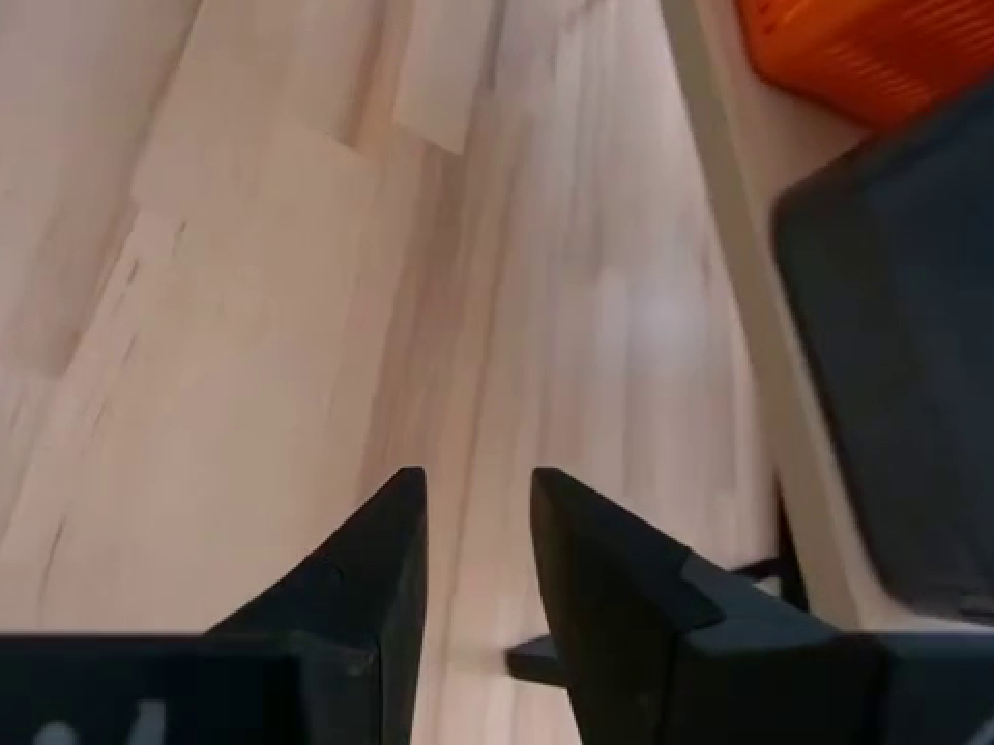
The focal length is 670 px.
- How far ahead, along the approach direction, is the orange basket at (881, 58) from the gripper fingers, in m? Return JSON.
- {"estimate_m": 0.117}
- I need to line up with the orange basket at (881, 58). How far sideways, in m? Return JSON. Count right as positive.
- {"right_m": 0.120}
